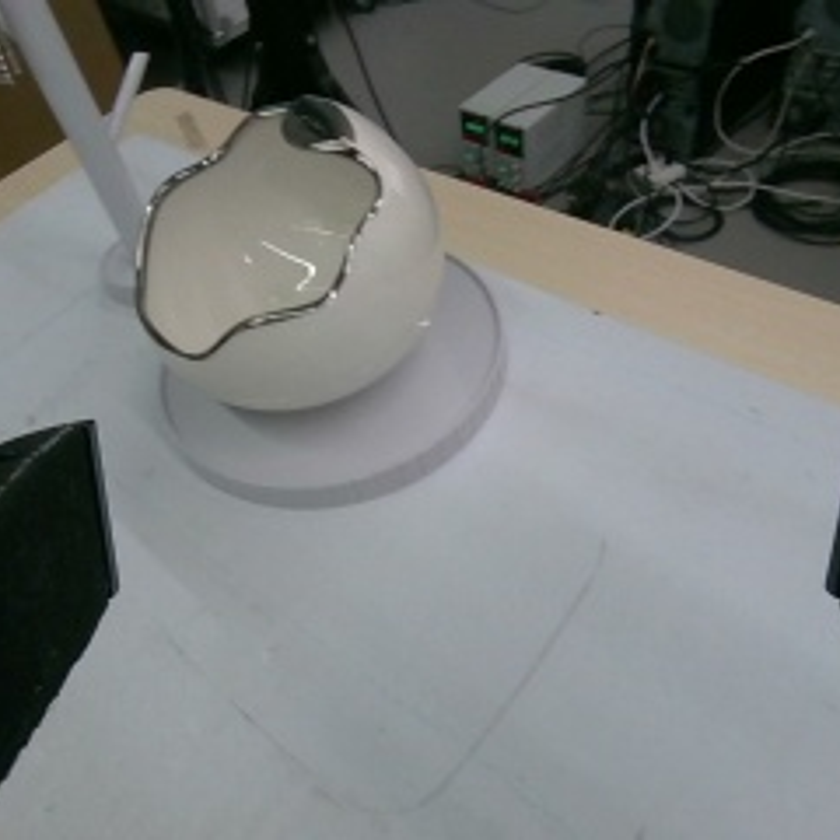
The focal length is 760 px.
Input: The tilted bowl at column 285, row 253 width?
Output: Best guess: 12.3 centimeters.
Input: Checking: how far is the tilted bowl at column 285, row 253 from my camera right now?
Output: Depth: 36.9 centimeters.
